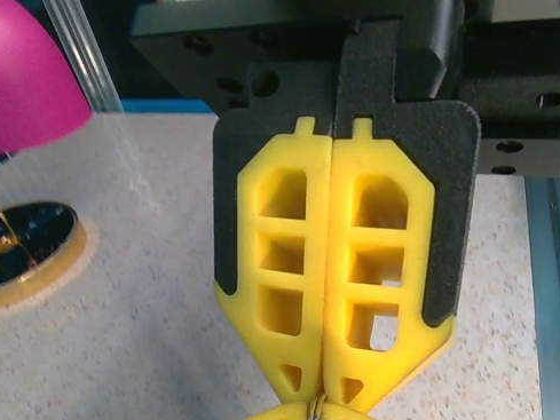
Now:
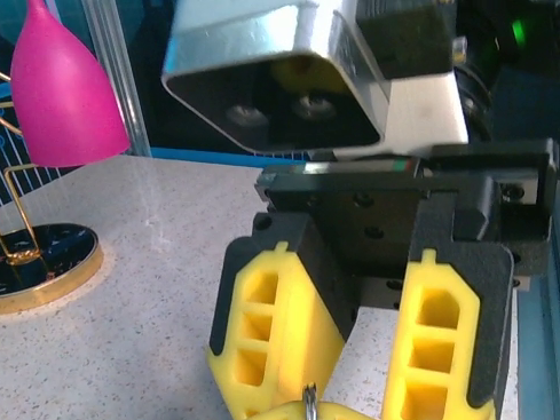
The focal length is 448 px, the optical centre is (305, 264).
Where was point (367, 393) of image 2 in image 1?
hidden
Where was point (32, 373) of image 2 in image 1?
[30, 374]
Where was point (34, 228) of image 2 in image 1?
[5, 212]
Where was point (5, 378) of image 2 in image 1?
[2, 381]
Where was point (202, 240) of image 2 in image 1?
[188, 205]
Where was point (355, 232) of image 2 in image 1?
moved
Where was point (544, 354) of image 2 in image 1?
out of view
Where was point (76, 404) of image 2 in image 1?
[79, 404]
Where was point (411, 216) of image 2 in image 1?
moved
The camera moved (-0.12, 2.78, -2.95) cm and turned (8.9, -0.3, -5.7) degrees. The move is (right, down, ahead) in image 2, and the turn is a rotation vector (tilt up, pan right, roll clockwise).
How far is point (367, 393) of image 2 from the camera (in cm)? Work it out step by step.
Same point in image 1: hidden, so can't triangulate
Estimated depth ≈ 33.4 cm
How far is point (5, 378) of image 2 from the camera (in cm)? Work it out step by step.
Same point in image 1: (2, 381)
Lens distortion: small
Without the rotation = (2, 381) rotated by (-8.9, 0.3, 5.7) degrees = (-24, 426)
Disparity in y = 426 − 378 = 48 px
Pixels from centre = 426 − 264 = 162 px
Depth = (focal length × move down − pixels from centre × move ahead) ÷ disparity = (448 × 2.78 − 162 × (-2.95)) ÷ 48 = (1245.44 − (-477.9)) ÷ 48 = 1723.34 ÷ 48 = 35.9 cm
